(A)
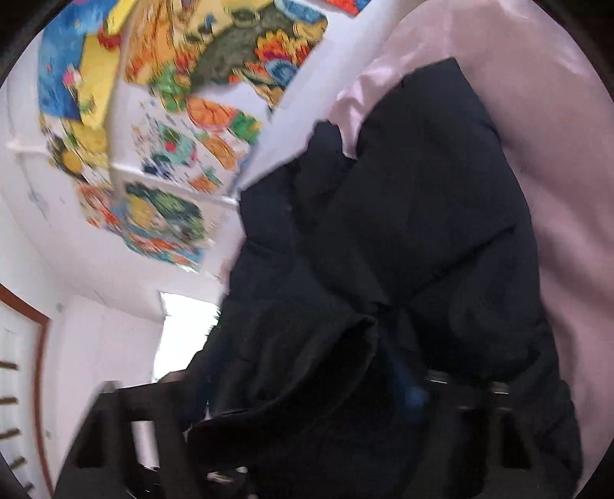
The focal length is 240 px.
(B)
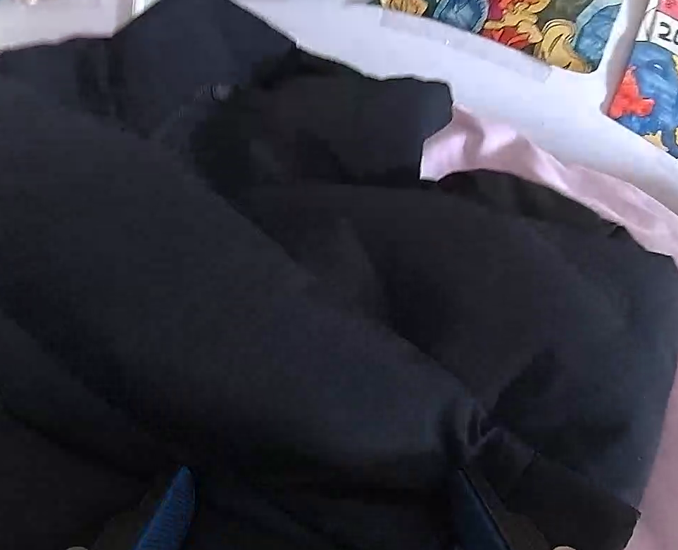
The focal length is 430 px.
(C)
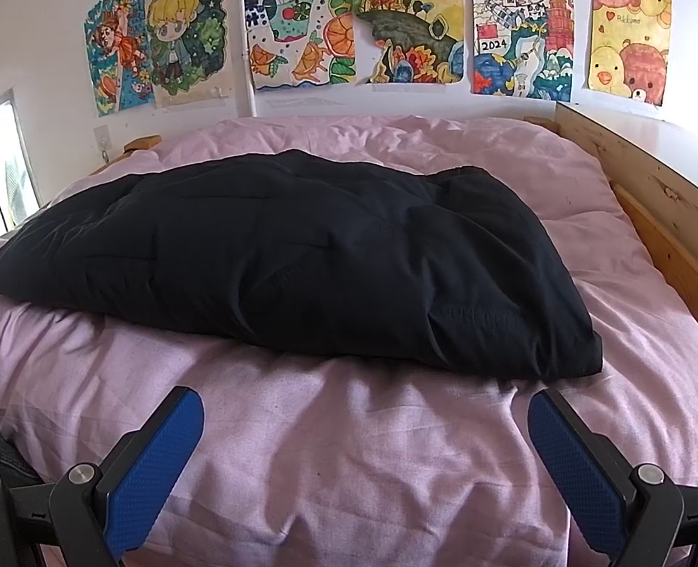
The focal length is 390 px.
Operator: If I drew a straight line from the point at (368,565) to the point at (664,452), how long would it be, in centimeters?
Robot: Roughly 18.5 cm in a straight line.
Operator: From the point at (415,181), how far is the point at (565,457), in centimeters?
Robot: They're about 27.1 cm apart.
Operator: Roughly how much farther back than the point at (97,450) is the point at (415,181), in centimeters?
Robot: 11.5 cm more distance.
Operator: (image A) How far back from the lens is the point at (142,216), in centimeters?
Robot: Around 67.6 cm.
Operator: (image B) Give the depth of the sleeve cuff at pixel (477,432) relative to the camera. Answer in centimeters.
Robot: That's 10.0 cm.
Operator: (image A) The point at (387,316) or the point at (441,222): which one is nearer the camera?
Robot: Should be the point at (441,222).
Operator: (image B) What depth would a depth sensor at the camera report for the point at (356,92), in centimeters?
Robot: It's about 23.6 cm away.
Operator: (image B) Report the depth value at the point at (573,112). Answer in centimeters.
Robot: Depth: 38.1 cm.
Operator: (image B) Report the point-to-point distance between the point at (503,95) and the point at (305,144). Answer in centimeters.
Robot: Roughly 29.1 cm in a straight line.
